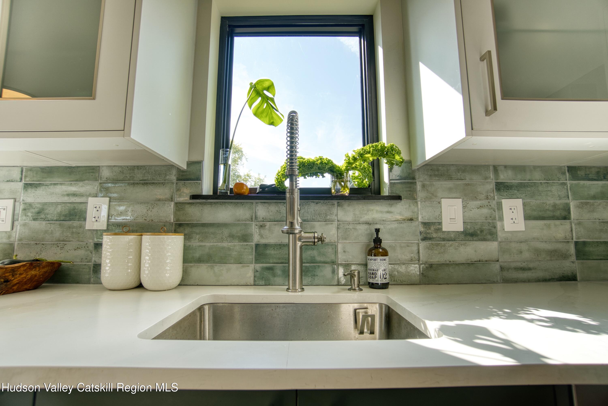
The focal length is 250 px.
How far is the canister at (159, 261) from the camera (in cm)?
85.5
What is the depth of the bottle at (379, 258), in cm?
88.4
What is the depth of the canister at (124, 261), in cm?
85.7
